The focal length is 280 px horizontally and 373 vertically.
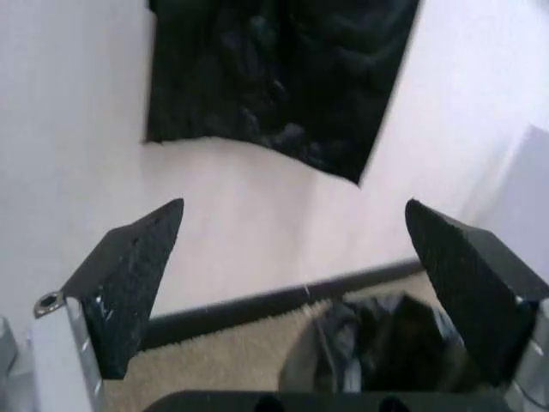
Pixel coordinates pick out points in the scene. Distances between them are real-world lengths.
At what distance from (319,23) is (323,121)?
98mm

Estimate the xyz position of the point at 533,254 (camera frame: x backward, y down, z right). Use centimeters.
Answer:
(-83.7, 10.4, 79.4)

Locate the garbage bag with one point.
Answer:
[377, 344]

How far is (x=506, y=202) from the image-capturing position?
0.89 m

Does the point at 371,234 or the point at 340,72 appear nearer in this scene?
the point at 340,72

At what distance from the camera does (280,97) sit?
387 millimetres

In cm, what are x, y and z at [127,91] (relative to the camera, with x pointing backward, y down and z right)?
(-31.7, -10.2, -16.8)

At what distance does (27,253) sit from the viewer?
0.33 metres

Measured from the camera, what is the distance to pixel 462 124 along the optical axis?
2.325 ft

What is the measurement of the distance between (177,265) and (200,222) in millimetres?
67

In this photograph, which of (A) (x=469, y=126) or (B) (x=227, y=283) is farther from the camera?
(A) (x=469, y=126)

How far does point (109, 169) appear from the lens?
0.34 metres

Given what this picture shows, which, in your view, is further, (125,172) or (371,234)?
(371,234)

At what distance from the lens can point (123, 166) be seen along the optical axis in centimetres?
34.7

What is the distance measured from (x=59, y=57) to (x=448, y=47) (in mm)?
659

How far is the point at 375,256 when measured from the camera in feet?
2.48

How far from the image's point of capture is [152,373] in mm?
450

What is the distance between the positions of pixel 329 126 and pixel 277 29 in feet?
0.41
